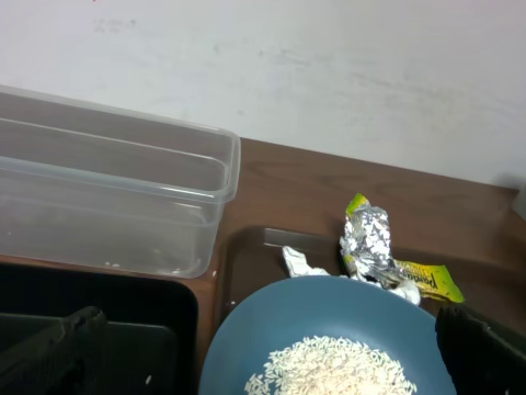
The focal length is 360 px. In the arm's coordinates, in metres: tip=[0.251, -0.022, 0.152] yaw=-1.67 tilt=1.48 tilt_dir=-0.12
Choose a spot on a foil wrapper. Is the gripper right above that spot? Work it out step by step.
Foil wrapper: at (367, 252)
Where the gripper would land: below the picture
Gap right in the picture ≈ 0.132 m
Gap up in the picture ≈ 0.217 m
Picture right, in the arm's axes = (cos(yaw), sin(yaw)) = (cos(-1.67), sin(-1.67)) = (-0.099, -0.995)
Picture up, in the arm's axes = (-sin(yaw), cos(yaw)) = (0.995, -0.099)
Move = gap right · picture right + gap up · picture up = 0.132 · (-0.099, -0.995) + 0.217 · (0.995, -0.099) = (0.203, -0.153) m
Target = tip + move = (0.251, -0.022) + (0.203, -0.153) = (0.454, -0.175) m
Length of the move = √(0.203² + (-0.153)²) = 0.254 m
Lined up (within 0.02 m)? 0.254 ≥ 0.02, so no
